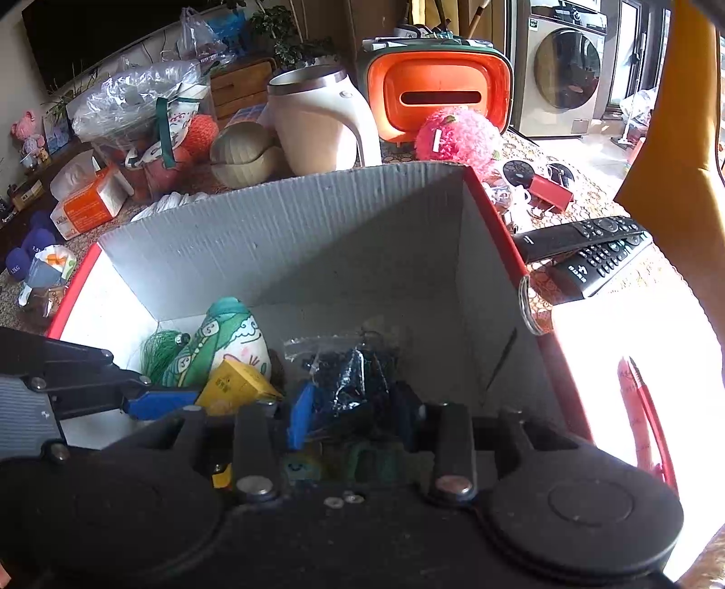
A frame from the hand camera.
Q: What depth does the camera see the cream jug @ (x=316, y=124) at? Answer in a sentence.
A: The cream jug @ (x=316, y=124) has a depth from the camera of 0.312 metres.
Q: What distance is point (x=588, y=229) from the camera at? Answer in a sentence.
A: Along the camera's viewing axis, point (x=588, y=229) is 0.255 metres out.
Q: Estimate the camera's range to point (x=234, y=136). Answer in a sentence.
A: Measured from the camera, point (x=234, y=136) is 0.349 metres away.
